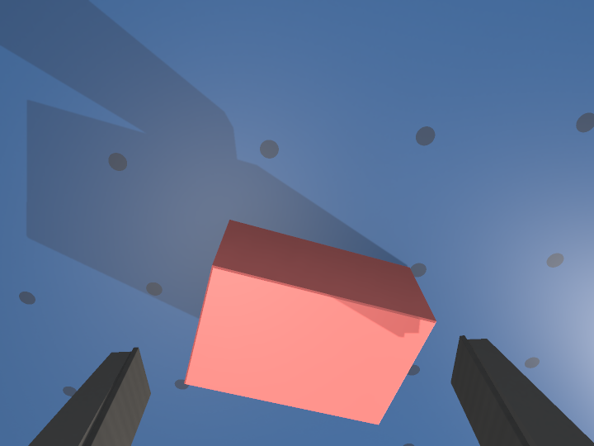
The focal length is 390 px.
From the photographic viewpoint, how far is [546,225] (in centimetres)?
10.5

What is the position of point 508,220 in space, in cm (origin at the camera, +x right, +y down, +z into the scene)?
(5.7, -0.1, 10.5)

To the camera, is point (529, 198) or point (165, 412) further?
point (165, 412)

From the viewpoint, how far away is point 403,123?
9.4 centimetres

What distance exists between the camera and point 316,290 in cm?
8.6

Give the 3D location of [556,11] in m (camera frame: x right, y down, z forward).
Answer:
(0.056, -0.046, 0.084)

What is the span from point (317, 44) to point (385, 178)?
0.036 metres

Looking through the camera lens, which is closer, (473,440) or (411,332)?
(411,332)

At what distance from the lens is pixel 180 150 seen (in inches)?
3.81

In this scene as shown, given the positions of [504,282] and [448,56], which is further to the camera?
[504,282]

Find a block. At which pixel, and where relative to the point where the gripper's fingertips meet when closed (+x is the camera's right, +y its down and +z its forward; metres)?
[307, 325], offset (0.002, -0.008, 0.004)

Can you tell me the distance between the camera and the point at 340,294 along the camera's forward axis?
0.087 meters

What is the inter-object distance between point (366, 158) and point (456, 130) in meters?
0.022

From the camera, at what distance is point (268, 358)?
9.4 cm

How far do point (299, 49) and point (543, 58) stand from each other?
0.055 meters

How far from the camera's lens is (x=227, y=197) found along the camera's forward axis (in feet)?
0.335

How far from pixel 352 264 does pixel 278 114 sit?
0.042 meters

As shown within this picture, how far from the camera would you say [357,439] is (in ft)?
0.466
